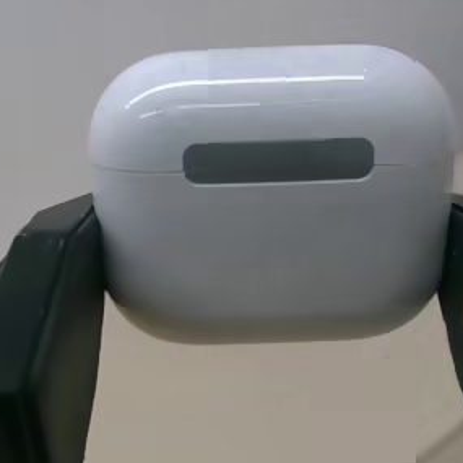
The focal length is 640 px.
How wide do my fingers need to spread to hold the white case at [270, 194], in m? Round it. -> 0.05 m
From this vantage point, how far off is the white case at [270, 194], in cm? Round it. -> 8 cm
